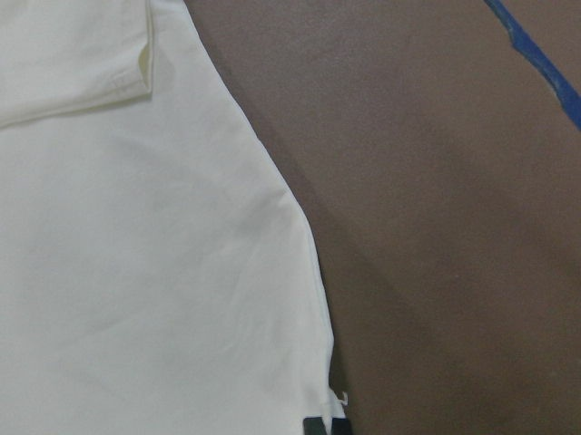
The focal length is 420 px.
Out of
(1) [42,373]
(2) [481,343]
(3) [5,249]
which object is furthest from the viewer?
(3) [5,249]

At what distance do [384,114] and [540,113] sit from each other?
0.238 ft

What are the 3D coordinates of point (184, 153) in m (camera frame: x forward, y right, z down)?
(0.236, -0.060, -0.035)

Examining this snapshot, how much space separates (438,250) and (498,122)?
0.07m

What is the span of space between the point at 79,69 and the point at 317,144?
16.7cm

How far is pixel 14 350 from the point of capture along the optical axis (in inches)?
9.03

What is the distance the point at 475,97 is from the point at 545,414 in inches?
5.72

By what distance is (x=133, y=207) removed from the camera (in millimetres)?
235

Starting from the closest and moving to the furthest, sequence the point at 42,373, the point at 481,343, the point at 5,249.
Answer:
1. the point at 481,343
2. the point at 42,373
3. the point at 5,249

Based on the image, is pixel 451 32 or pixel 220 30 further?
pixel 220 30

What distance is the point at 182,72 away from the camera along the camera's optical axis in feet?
0.82

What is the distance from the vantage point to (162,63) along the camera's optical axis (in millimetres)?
254

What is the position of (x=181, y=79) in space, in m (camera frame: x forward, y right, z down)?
(0.248, -0.065, -0.081)

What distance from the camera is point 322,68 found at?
231 mm

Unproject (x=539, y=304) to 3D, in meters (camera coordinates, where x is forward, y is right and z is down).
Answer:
(0.180, 0.106, 0.038)

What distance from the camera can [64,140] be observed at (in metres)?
0.26

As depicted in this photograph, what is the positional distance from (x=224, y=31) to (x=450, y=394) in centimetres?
22.8

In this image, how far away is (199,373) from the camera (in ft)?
0.67

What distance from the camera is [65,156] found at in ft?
0.84

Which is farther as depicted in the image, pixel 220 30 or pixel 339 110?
pixel 220 30

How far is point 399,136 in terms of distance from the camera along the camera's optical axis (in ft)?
0.69

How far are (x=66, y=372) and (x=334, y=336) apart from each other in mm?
142

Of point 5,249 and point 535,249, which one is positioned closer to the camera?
point 535,249
